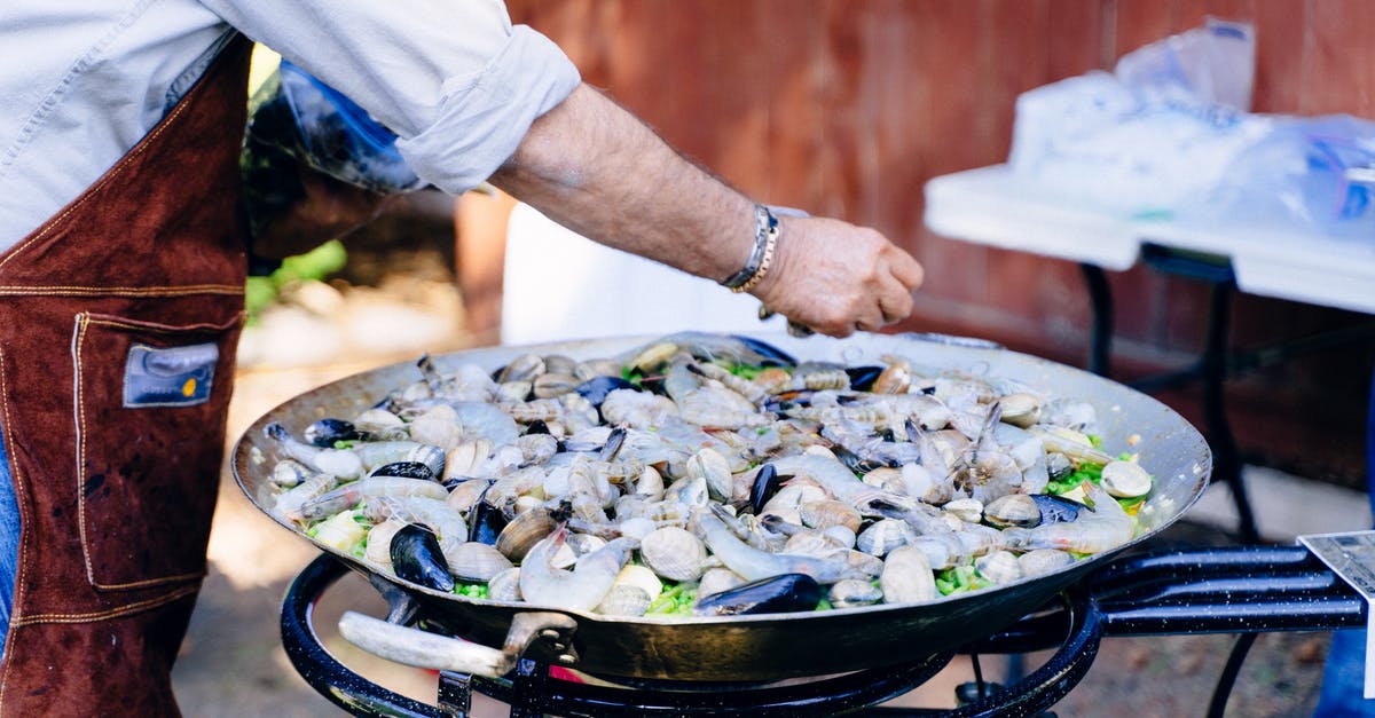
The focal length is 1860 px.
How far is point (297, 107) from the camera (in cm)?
159.7
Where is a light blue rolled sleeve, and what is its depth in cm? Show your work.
Pixel: (489, 111)
Edges: (421, 178), (558, 48)
Apparent size = √((558 - 421)² + (178 - 48)²) = 189 px
Physical size ≈ 13.0 cm
Depth = focal length × physical size / apparent size = 1860 × 13.0 / 189 = 127.9 cm
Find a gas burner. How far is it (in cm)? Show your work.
Pixel: (1058, 628)
Edges: (323, 693), (1362, 602)
Apparent size = √((1362 - 323)² + (693 - 602)²) = 1043 px
Physical size ≈ 72.6 cm
Depth = focal length × physical size / apparent size = 1860 × 72.6 / 1043 = 129.5 cm
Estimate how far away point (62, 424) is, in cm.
135.3
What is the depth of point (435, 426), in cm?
140.2
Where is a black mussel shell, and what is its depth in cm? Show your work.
Pixel: (763, 597)
Edges: (693, 607), (824, 589)
Apparent size = √((824 - 693)² + (607 - 589)²) = 132 px
Physical size ≈ 8.1 cm
Depth = focal length × physical size / apparent size = 1860 × 8.1 / 132 = 114.1 cm
